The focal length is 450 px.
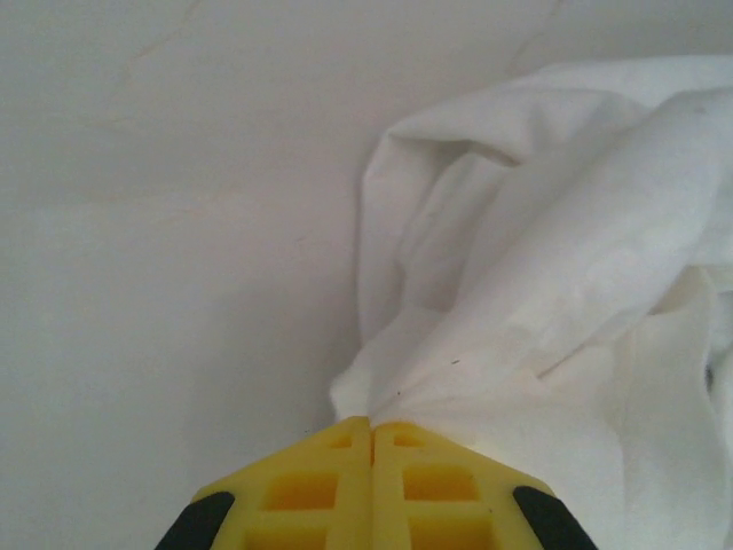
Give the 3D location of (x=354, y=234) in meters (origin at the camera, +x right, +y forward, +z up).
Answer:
(-0.006, 0.215, 0.019)

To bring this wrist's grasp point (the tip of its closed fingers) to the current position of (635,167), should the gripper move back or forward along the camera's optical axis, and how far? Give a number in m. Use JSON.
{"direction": "forward", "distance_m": 0.020}

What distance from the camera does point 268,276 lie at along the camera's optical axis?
0.20m

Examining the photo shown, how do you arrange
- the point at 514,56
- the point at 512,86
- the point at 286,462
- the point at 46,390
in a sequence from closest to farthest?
the point at 286,462 → the point at 46,390 → the point at 512,86 → the point at 514,56

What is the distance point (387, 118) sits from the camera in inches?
8.80

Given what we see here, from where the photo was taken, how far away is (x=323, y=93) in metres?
0.22

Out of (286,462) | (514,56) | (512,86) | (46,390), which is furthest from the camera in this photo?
(514,56)

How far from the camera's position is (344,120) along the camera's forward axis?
8.58 inches

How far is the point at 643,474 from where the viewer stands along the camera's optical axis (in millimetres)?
170

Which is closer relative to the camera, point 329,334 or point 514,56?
point 329,334

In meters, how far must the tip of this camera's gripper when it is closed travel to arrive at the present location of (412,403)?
0.01

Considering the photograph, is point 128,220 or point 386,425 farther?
point 128,220

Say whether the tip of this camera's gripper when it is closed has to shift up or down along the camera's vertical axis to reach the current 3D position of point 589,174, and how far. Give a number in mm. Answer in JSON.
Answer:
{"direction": "up", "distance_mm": 61}

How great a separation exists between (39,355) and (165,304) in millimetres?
52

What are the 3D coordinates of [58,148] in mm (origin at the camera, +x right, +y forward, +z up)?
(-130, 187, 53)

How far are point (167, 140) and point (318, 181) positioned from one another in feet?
0.23

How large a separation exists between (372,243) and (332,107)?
0.225 feet

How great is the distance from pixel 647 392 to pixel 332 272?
0.14 meters

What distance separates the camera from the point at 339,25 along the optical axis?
22.1cm

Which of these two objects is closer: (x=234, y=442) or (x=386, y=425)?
(x=386, y=425)

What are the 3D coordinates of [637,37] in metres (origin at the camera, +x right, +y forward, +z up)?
(0.161, 0.266, 0.141)

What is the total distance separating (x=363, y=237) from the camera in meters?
0.22

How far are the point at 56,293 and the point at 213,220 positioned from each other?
0.228 feet

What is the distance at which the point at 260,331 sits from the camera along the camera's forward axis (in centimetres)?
20.2

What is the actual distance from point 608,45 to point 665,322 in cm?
17.4

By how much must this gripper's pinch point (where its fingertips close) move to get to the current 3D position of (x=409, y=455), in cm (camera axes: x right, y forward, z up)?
(0.5, -2.0, 0.5)

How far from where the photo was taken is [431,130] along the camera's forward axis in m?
0.21
